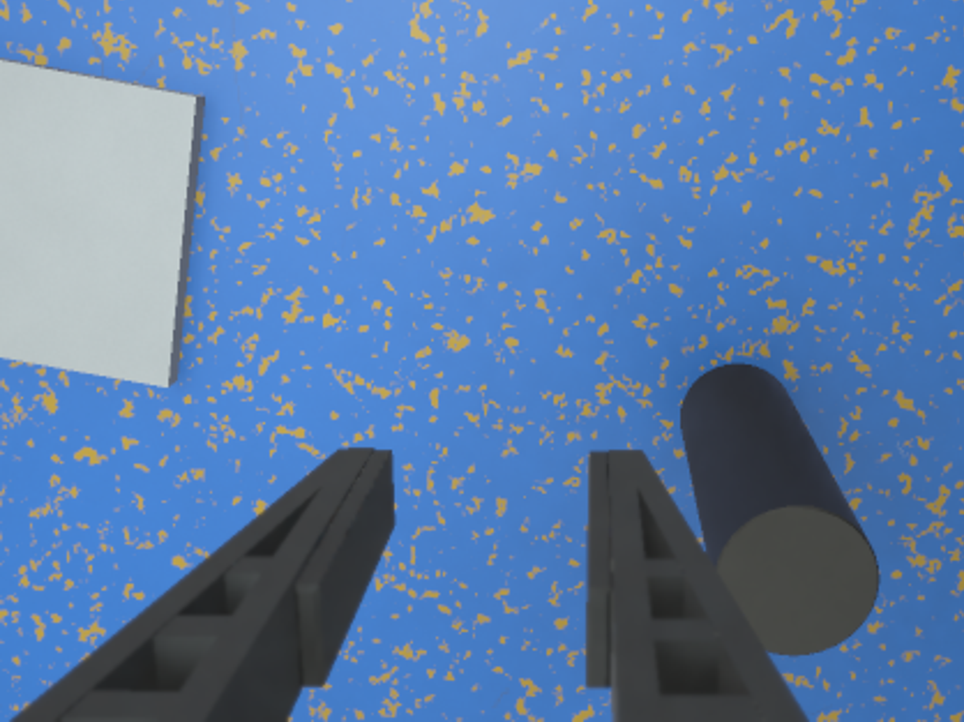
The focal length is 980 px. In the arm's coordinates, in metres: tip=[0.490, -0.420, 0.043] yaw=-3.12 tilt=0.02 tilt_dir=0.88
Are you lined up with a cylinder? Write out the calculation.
Cylinder: at (776, 513)
Going straight down, the gripper lands at: (541, 300)
Gap right in the picture ≈ 0.039 m
Gap up in the picture ≈ -0.015 m
Picture right, in the arm's axes = (cos(yaw), sin(yaw)) = (cos(-3.12), sin(-3.12)) = (-1.000, -0.022)
Picture up, in the arm's axes = (-sin(yaw), cos(yaw)) = (0.022, -1.000)
Move = gap right × picture right + gap up × picture up = 0.039 × (-1.000, -0.022) + (-0.015) × (0.022, -1.000) = (-0.039, 0.014) m
Goal = tip + move = (0.490, -0.420) + (-0.039, 0.014) = (0.451, -0.406) m
Length of the move = √((-0.039)² + 0.014²) = 0.041 m
Lined up (within 0.02 m)? 0.041 ≥ 0.02, so no
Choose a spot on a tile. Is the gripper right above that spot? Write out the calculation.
Tile: at (95, 220)
Going straight down, the gripper lands at: (541, 300)
Gap right in the picture ≈ -0.092 m
Gap up in the picture ≈ 0.018 m
Picture right, in the arm's axes = (cos(yaw), sin(yaw)) = (cos(-3.12), sin(-3.12)) = (-1.000, -0.022)
Picture up, in the arm's axes = (-sin(yaw), cos(yaw)) = (0.022, -1.000)
Move = gap right × picture right + gap up × picture up = -0.092 × (-1.000, -0.022) + 0.018 × (0.022, -1.000) = (0.092, -0.016) m
Goal = tip + move = (0.490, -0.420) + (0.092, -0.016) = (0.582, -0.436) m
Length of the move = √(0.092² + (-0.016)²) = 0.093 m
Lined up (within 0.02 m)? 0.093 ≥ 0.02, so no
